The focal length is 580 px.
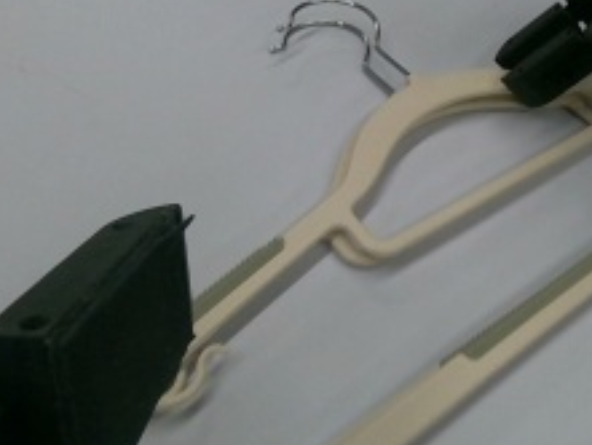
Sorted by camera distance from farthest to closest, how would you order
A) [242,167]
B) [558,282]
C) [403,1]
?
[403,1] > [242,167] > [558,282]

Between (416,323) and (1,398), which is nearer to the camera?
(1,398)

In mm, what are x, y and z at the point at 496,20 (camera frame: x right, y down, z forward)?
(118, -119, 327)

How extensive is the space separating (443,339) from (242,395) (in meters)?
0.071

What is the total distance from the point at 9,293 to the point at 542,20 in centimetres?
25.3

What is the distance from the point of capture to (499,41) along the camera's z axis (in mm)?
314

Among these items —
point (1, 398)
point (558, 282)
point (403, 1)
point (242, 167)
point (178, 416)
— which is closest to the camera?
point (1, 398)

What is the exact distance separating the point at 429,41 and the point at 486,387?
199 mm

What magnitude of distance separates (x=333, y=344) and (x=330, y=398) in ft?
0.062

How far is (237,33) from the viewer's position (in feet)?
1.036

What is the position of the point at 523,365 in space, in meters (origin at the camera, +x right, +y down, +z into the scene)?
(0.079, 0.049, 0.194)

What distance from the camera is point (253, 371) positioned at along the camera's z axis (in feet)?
0.643

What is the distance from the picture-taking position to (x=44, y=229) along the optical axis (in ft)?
0.768

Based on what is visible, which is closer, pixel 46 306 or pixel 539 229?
pixel 46 306

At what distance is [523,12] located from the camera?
0.333 m

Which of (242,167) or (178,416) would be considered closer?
(178,416)

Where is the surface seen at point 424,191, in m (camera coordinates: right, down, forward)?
(0.055, -0.013, 0.244)

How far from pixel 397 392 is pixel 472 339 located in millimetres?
33

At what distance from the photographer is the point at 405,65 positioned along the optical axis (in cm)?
29.9

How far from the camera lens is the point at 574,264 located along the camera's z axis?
0.723 ft

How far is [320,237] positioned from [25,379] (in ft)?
0.536

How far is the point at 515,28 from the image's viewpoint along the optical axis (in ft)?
1.055

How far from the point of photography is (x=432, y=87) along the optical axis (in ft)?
0.906
